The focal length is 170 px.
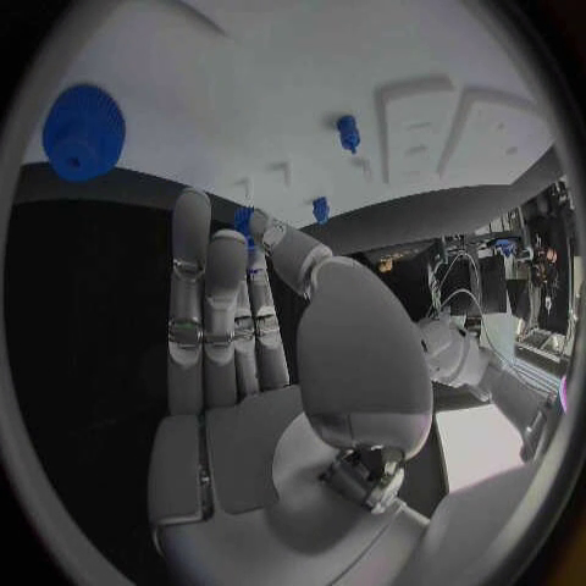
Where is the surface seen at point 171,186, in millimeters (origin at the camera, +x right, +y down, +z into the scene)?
(-117, -85, 126)

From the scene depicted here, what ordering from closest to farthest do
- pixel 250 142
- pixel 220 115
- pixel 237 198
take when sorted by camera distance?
1. pixel 220 115
2. pixel 250 142
3. pixel 237 198

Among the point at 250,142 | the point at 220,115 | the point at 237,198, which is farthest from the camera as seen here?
the point at 237,198

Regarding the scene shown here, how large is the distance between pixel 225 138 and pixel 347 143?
8.4 centimetres

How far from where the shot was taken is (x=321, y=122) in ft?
0.29

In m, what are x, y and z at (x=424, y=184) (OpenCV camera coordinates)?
(0.174, -0.110, 0.150)

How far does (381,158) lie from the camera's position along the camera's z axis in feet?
0.40

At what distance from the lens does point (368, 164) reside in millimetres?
129

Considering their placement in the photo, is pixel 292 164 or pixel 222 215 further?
pixel 222 215

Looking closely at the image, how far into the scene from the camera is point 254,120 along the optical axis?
0.08 m

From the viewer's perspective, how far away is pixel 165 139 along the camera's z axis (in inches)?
2.88

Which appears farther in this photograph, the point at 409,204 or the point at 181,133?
the point at 409,204

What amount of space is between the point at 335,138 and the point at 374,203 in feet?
0.48

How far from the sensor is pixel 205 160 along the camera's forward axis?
105 mm

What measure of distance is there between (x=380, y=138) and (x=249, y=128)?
10.1 centimetres

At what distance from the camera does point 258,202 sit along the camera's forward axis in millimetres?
187

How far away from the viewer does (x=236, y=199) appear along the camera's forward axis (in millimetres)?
171

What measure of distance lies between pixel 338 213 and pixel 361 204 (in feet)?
0.13

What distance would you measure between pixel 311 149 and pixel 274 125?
39 mm

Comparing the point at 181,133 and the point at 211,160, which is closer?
the point at 181,133

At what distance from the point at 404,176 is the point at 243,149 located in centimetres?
16.7

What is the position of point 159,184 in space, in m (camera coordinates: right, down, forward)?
(-0.126, -0.084, 0.118)

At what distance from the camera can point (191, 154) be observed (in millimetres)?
94
